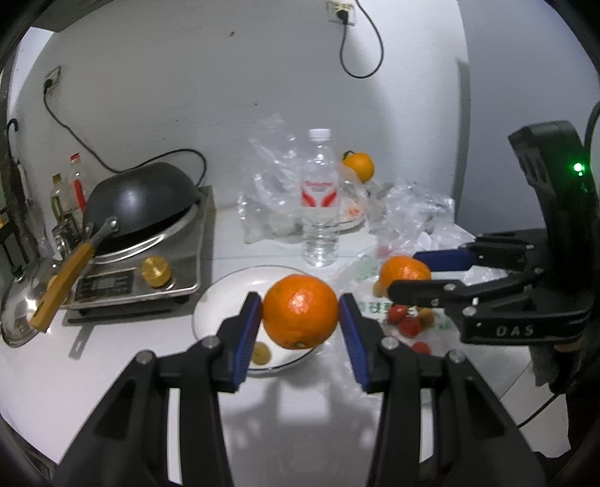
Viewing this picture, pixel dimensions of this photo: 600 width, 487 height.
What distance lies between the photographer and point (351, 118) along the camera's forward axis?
2.071 feet

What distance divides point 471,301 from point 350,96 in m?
0.695

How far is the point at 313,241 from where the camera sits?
37.8cm

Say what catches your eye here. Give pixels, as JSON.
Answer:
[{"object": "desk", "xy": [112, 367]}]

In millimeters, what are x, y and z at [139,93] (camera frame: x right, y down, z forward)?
(-452, -419, 431)

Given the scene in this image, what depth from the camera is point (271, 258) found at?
0.427 meters

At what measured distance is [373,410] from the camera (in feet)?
0.575

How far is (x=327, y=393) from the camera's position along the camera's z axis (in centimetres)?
19.9

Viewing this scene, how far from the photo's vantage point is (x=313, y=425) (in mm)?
169

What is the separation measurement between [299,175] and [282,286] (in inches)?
11.41

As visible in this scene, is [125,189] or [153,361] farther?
[125,189]

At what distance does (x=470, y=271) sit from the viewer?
1.001 feet

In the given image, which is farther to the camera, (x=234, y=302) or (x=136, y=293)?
(x=234, y=302)

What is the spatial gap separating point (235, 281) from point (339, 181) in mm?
216

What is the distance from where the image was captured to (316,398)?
0.196m

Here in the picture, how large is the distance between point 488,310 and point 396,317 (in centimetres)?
20.4

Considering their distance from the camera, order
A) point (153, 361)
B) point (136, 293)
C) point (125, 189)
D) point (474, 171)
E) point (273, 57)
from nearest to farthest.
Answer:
1. point (153, 361)
2. point (136, 293)
3. point (125, 189)
4. point (273, 57)
5. point (474, 171)

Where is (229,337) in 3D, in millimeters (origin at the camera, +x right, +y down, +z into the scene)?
(-28, 38, 83)
